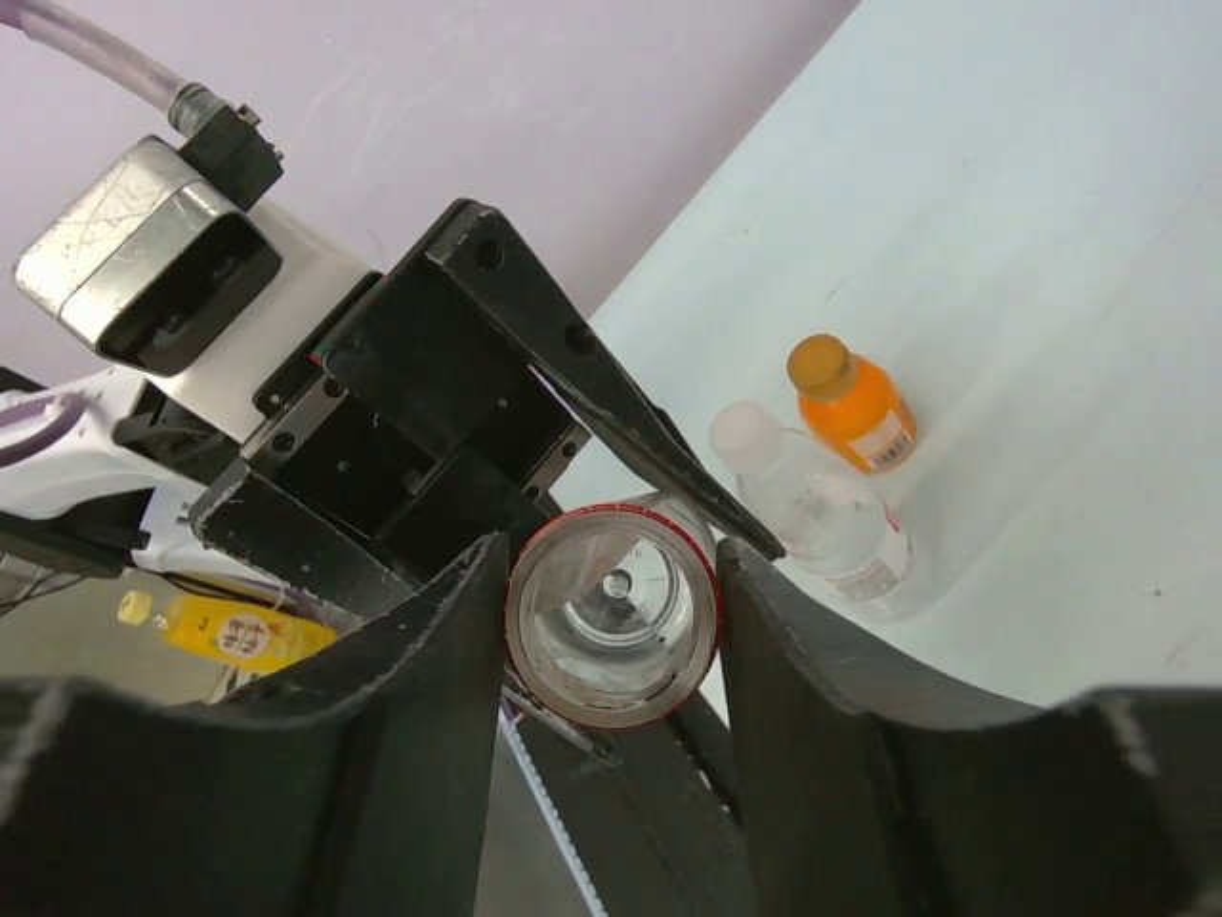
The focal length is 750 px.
Prompt: Verify: width of the orange cap > 10 centimeters? Reply YES or NO.
Response: NO

Prompt: What depth does the camera see the orange cap at? Reply in plain English.
Response: The distance from the camera to the orange cap is 47.3 centimeters.

Prompt: The yellow bottle @ (256, 639) and the orange-filled bottle @ (850, 402): which is further from the camera? Reply in plain English.
Response: Comparing how far the yellow bottle @ (256, 639) and the orange-filled bottle @ (850, 402) are from the camera, the farther is the yellow bottle.

